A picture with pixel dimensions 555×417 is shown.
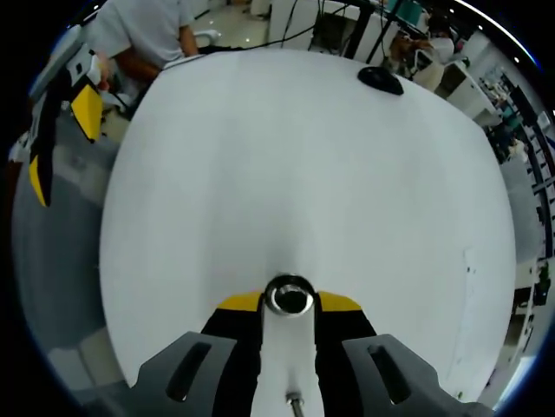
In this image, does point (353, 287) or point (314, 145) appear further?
point (314, 145)

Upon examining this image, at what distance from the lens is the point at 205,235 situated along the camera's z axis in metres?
0.171

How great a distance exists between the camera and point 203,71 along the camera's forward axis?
240mm

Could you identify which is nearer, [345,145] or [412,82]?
[345,145]

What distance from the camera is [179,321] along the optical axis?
0.475 ft

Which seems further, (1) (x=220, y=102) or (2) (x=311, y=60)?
(2) (x=311, y=60)

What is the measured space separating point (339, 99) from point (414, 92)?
0.877 ft

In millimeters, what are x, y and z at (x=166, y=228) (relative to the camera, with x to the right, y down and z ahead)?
(-125, 16, 169)

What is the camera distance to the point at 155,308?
0.144m

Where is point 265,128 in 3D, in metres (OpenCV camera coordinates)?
(-0.022, -0.105, 0.210)

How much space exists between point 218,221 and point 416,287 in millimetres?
249

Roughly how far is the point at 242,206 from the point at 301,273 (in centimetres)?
8.8

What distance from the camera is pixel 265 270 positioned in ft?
0.553

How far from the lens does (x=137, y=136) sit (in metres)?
0.195

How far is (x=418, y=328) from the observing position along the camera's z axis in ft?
0.527

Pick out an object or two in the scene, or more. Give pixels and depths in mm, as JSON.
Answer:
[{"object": "large steel washer", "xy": [270, 296], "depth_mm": 114}]

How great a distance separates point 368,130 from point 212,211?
0.766 ft

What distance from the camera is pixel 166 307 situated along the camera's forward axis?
14.7 centimetres
